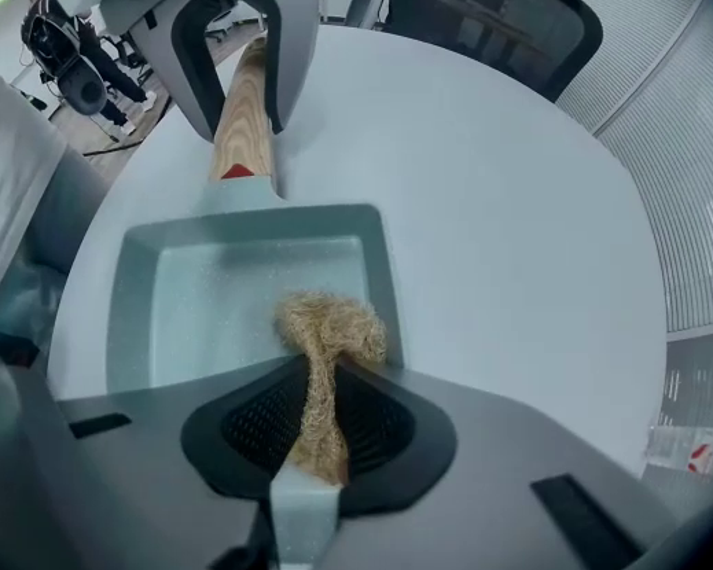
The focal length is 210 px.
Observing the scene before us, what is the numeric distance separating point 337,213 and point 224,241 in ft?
0.249

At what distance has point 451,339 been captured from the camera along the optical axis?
5.18 inches

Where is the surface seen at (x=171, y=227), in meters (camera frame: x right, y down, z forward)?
(-0.112, -0.033, 0.094)

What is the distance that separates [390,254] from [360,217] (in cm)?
2.8

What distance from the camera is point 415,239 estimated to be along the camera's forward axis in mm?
142

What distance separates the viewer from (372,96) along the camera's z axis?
17.0 cm

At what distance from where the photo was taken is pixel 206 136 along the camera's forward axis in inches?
3.76

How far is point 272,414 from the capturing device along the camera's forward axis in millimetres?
74

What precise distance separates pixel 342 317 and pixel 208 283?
0.089 m

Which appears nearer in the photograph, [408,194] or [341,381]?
[341,381]

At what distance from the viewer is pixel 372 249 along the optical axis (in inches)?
4.66

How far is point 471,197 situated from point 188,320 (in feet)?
0.758

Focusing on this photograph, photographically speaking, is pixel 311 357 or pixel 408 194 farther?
pixel 408 194

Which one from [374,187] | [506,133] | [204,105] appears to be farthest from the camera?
[506,133]

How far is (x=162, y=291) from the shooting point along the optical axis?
108mm

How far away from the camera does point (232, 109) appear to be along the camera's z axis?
0.289 feet

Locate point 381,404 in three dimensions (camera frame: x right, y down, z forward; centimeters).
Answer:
(1.0, 4.3, 7.1)

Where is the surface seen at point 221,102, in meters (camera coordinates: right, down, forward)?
(-0.088, -0.123, 0.090)

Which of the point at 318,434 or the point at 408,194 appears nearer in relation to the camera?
the point at 318,434

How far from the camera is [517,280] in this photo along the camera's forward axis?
0.147 meters

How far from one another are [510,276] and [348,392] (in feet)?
0.473

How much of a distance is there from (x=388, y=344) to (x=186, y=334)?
0.126m

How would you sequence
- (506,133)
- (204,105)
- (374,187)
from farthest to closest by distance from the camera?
(506,133) → (374,187) → (204,105)
